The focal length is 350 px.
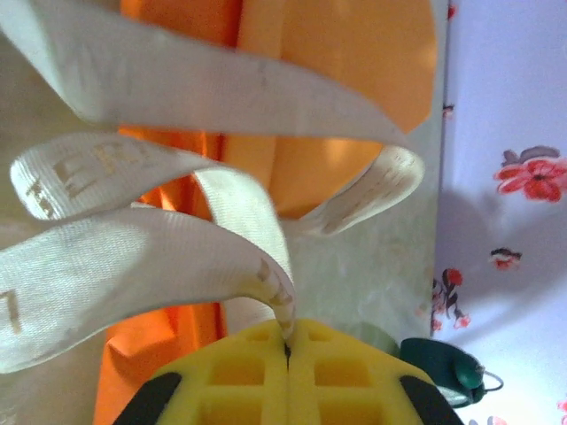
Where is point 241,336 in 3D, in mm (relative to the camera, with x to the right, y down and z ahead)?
(-10, 29, 81)

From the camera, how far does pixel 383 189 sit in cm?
14.9

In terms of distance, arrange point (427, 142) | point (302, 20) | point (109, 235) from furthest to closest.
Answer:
point (427, 142) > point (302, 20) > point (109, 235)

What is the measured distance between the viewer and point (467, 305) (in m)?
0.590

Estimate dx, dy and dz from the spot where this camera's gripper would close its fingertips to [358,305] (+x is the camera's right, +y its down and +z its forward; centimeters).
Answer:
(7.2, 6.2, 24.6)

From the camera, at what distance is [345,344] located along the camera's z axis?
3.01 inches

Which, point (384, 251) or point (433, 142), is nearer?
point (384, 251)

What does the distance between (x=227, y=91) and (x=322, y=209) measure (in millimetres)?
68

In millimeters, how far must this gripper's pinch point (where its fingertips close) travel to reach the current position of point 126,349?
61

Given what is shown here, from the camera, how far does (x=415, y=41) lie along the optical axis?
0.474 feet

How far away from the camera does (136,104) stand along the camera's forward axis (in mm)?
88

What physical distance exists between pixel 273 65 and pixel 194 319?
8.3cm

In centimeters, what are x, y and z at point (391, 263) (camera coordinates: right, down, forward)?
(12.7, 6.0, 40.9)

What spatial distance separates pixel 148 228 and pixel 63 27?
5.4 centimetres

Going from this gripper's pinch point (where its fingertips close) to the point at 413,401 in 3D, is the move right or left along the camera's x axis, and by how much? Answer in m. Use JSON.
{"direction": "right", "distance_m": 0.020}

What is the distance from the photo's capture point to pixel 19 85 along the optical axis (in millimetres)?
116

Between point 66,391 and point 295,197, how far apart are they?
0.116m

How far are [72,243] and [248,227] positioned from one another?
43 mm

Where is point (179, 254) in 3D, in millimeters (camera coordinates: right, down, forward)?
(-20, 8, 68)

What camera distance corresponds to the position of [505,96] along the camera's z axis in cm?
55.9

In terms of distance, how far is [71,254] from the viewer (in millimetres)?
60

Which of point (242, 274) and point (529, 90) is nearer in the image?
point (242, 274)

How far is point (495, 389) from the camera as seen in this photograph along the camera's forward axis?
0.565 meters

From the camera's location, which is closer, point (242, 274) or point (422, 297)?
point (242, 274)

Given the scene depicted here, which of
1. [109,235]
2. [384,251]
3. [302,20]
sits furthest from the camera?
[384,251]

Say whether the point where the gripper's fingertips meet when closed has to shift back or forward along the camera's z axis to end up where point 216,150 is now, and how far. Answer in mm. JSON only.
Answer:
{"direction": "forward", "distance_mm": 21}
